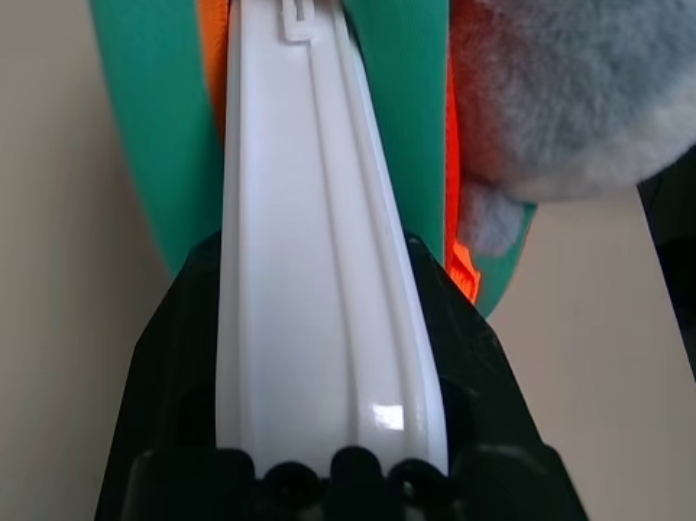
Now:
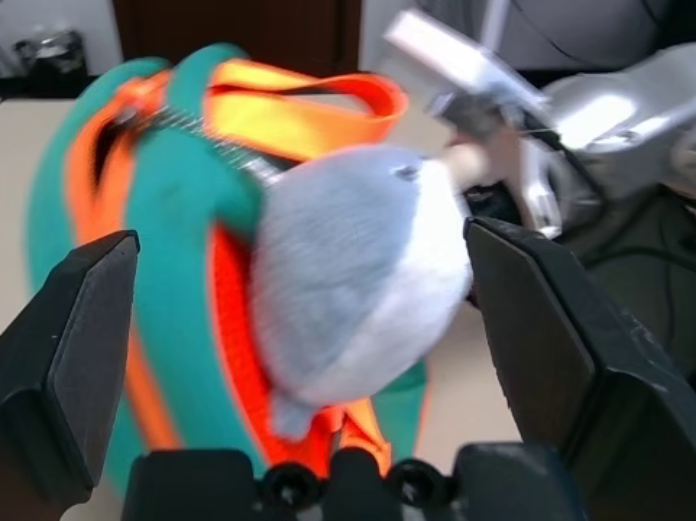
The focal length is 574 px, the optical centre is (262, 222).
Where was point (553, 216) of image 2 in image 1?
out of view
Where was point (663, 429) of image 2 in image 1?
on the gripper
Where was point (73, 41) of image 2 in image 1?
out of view
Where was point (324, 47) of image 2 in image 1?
out of view
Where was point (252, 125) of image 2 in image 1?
out of view
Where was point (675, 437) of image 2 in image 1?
on the gripper
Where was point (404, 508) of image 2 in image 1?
on the gripper
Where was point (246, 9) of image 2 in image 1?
out of view
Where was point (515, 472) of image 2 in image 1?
on the gripper
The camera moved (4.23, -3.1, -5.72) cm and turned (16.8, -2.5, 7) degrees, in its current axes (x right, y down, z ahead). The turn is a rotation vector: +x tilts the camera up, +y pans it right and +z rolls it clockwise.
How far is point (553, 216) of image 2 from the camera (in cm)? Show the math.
Same point in image 1: out of view, so can't triangulate
Depth ≈ 24.9 cm
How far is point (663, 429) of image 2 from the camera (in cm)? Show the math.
Same point in image 1: it moves with the camera, so can't triangulate
Depth ≈ 6.7 cm
